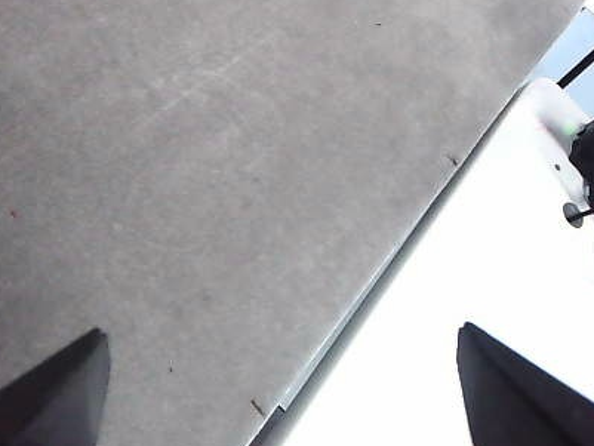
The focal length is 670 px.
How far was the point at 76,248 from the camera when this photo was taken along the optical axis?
0.30m

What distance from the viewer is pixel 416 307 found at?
1.285 ft

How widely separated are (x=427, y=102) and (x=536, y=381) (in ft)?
1.24

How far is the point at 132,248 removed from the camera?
314mm

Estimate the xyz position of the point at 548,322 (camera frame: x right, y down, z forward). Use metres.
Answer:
(0.163, 0.064, 0.444)

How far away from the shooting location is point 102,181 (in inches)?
12.48

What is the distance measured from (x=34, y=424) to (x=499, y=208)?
40.6 centimetres

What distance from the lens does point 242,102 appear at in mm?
376

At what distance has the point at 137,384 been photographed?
0.30 m

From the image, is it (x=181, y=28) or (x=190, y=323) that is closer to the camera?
(x=190, y=323)

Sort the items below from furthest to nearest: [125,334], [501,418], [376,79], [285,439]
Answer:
[376,79]
[285,439]
[125,334]
[501,418]

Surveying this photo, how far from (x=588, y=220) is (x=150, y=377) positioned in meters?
0.35

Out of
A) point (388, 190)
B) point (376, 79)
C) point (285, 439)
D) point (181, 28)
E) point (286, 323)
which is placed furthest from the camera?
point (376, 79)

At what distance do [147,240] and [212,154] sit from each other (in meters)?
0.06

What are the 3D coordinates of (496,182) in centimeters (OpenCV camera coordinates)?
(13.8, -2.8, 46.6)

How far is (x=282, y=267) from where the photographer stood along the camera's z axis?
353mm

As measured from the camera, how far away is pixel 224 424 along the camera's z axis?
31.0 cm

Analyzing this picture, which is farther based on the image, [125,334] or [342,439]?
[342,439]

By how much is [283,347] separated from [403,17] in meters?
0.27

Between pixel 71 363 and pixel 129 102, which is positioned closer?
pixel 71 363

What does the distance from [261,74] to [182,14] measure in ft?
0.18

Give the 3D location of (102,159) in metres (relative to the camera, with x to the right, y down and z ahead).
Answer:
(-0.093, -0.031, 0.320)

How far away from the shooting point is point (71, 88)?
32.4 cm
